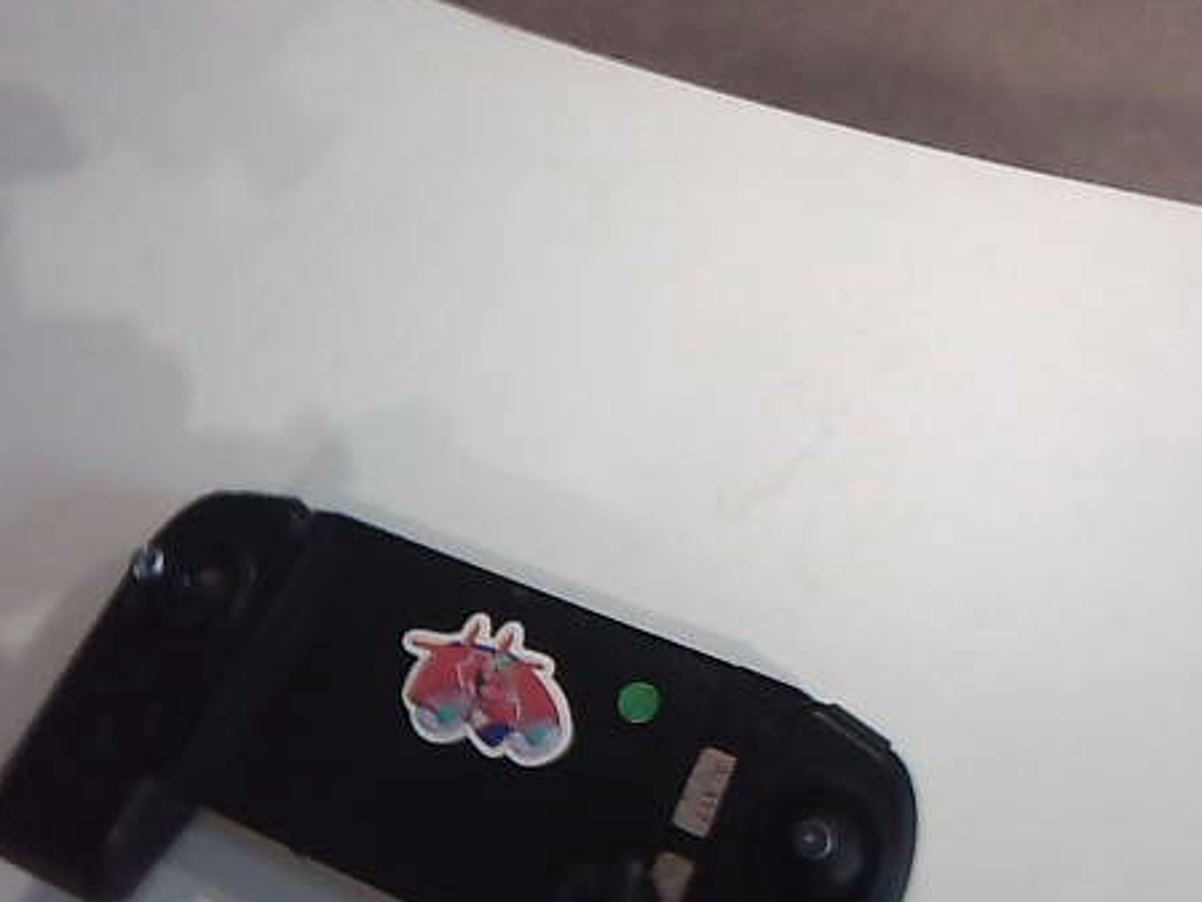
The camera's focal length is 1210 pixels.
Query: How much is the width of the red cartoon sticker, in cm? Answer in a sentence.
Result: It's about 4.0 cm across.
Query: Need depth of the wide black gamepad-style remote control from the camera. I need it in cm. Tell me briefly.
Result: Estimated at 29.8 cm.
